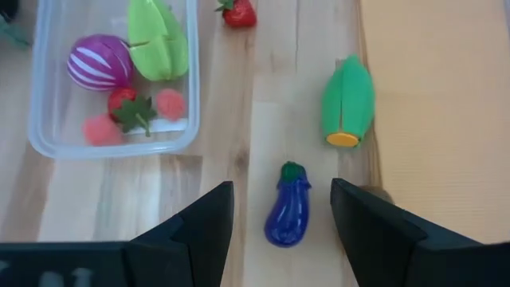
How far must the end effector travel sideways and vertically to aim directly at the blue eggplant @ (288, 218)?
Move the gripper 1.4 centimeters to the right and 7.2 centimeters down.
How far in the gripper's pointing direction does the blue eggplant @ (288, 218) lie beyond the fingertips?
8.0 centimeters along the approach axis.
Before grasping the strawberry @ (123, 94), what lateral and vertical alignment move is needed?
12.4 centimeters to the left and 2.2 centimeters up to line up with the strawberry @ (123, 94).
How far forward must the end effector still travel before its fingertips draw level with the strawberry @ (123, 94)?
About 12.1 centimeters along the axis.
I'm aiming for the striped purple ball @ (100, 63): left or right from here?
Left.
In the wrist camera image, what side-to-side and up-down translation aligns the tool tip with the tupperware @ (53, 104)?
Shift it 17.0 centimeters to the left and 1.8 centimeters up.
How far is the tupperware @ (53, 104) in front of your fingers, counting only the direction they point?
10.1 centimeters in the pointing direction.
